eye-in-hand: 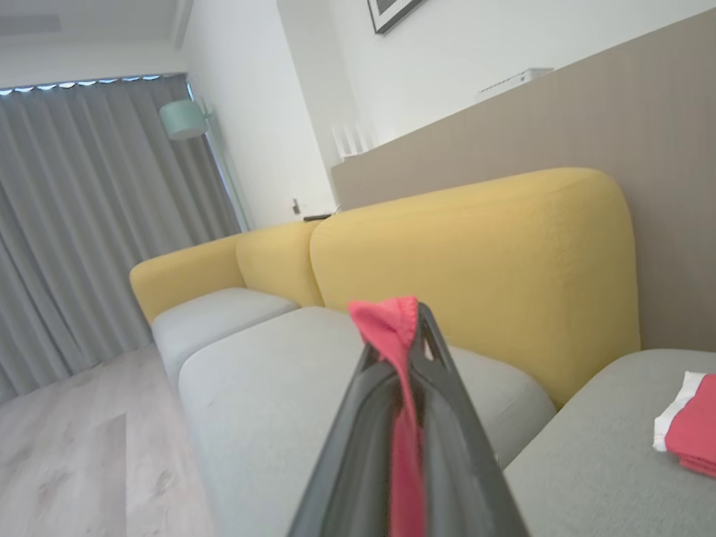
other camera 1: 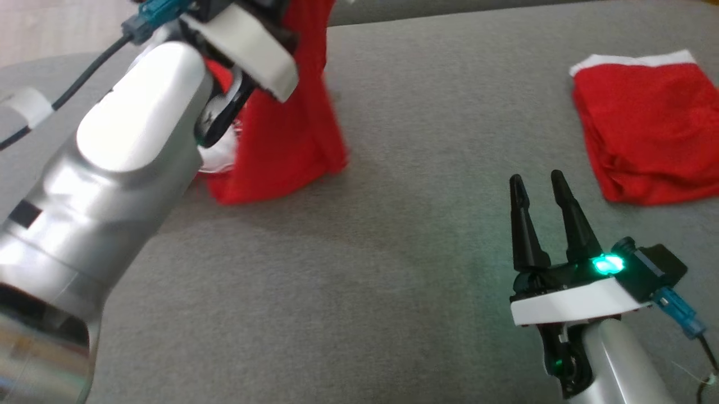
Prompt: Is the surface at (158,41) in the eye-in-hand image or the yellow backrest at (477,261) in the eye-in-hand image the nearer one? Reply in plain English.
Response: Pretty sure it's the yellow backrest at (477,261) in the eye-in-hand image.

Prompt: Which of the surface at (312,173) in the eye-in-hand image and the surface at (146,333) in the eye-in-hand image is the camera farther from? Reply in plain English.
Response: The surface at (146,333) in the eye-in-hand image is more distant.

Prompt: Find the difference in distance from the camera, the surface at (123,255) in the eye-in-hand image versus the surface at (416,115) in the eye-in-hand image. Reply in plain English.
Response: Estimated 4.9 ft.

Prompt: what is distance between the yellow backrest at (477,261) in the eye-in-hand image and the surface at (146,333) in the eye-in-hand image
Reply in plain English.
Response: About 10.0 ft, straight-line.

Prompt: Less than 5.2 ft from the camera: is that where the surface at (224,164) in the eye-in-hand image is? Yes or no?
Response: No

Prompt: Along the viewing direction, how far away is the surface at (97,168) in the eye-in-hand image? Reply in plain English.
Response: 9.6 ft.

